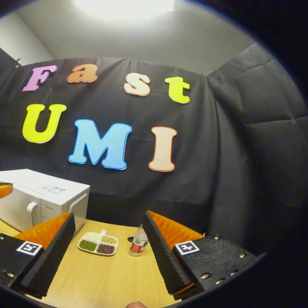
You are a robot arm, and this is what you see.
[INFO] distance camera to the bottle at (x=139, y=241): 37.9 centimetres
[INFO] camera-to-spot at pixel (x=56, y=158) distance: 65.2 centimetres
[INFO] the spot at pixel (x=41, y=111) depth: 64.0 centimetres
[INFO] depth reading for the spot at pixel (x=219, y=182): 74.5 centimetres
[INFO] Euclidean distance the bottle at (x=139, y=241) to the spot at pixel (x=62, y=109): 90.1 centimetres
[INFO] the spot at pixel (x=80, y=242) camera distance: 36.3 centimetres
